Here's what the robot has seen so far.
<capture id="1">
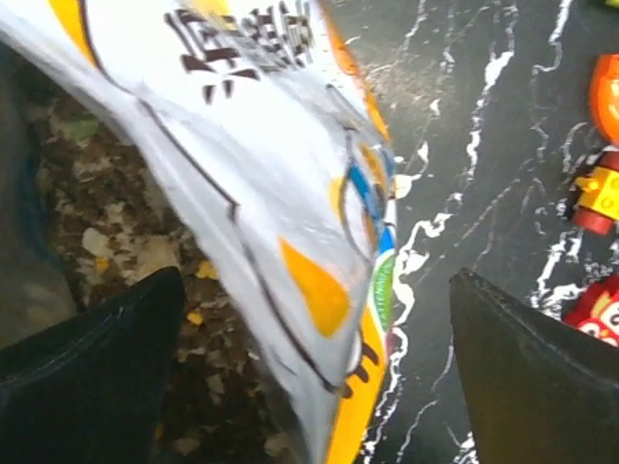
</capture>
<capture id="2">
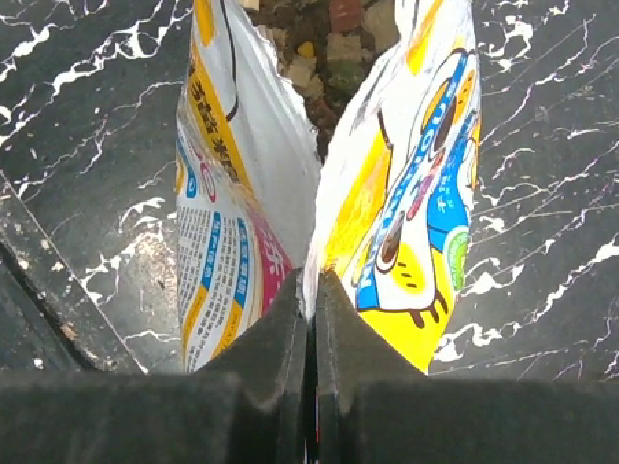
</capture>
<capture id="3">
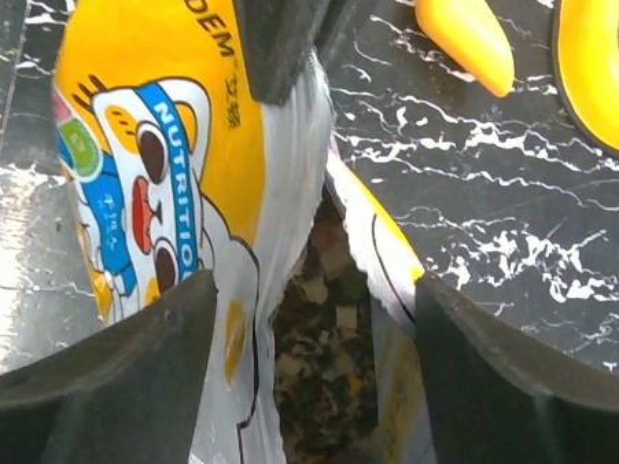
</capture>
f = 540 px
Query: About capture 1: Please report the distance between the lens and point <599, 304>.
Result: 17.1 in
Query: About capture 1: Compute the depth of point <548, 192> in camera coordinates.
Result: 16.5 in
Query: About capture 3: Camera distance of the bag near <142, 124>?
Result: 7.6 in
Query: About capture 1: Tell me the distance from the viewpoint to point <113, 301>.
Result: 4.6 in
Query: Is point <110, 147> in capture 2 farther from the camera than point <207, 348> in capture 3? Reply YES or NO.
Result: YES
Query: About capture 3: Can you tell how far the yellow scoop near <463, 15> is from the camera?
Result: 16.7 in
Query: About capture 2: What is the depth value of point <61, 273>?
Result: 15.7 in
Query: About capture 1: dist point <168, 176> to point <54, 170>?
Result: 5.5 in
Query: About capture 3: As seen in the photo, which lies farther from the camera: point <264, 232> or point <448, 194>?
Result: point <448, 194>
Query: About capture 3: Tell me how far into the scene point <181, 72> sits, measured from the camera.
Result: 6.6 in
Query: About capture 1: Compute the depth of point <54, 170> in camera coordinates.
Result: 8.8 in
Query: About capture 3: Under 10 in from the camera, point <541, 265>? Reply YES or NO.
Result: NO
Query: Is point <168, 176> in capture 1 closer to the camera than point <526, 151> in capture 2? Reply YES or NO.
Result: YES
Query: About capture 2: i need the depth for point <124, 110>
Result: 15.2 in
